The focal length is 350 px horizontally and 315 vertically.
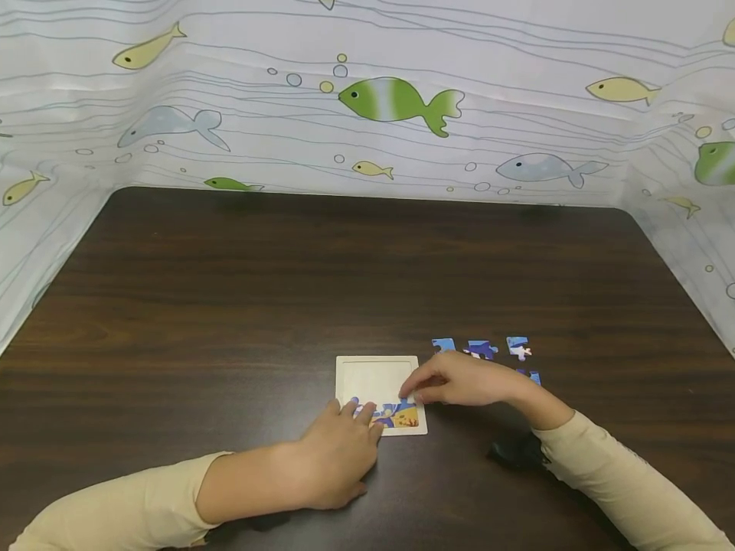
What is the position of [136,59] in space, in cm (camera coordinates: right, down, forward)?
(-25.4, -26.3, 39.6)

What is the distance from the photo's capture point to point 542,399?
35.3 cm

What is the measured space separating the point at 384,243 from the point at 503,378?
33.7 cm

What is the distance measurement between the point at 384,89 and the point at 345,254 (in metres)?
0.276

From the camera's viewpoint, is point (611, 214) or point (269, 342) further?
point (611, 214)

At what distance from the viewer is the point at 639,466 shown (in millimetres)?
330

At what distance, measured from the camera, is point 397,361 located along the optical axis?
46.5 centimetres

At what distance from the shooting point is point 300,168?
0.601m

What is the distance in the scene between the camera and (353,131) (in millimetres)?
536

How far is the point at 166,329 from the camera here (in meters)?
0.481

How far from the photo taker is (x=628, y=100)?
17.84 inches

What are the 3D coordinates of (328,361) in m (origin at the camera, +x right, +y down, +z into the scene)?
(-0.052, 0.128, 0.474)

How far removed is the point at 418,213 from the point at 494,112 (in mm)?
248

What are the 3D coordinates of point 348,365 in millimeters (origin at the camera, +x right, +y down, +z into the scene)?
(-24, 130, 462)

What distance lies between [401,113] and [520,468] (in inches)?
20.89

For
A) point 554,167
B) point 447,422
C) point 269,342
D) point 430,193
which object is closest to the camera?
point 447,422

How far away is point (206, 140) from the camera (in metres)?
0.563

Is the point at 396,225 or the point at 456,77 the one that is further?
the point at 396,225

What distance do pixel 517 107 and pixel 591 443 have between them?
459 mm

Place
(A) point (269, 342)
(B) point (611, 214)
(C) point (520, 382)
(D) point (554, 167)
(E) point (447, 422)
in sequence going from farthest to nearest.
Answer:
1. (B) point (611, 214)
2. (D) point (554, 167)
3. (A) point (269, 342)
4. (E) point (447, 422)
5. (C) point (520, 382)

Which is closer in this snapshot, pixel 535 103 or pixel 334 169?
pixel 535 103

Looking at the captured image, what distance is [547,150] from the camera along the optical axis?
0.535 m

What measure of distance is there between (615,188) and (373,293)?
20.39 inches
